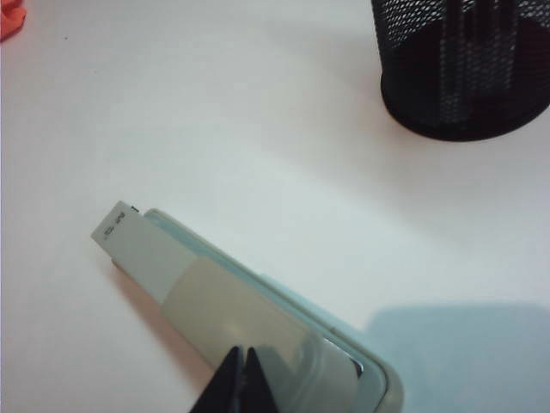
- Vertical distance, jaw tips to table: 71 mm.
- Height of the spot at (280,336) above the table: 56 mm.
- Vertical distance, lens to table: 164 mm.
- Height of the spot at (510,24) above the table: 51 mm.
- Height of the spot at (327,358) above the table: 49 mm.
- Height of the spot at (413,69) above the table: 28 mm.
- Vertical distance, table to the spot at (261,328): 56 mm.
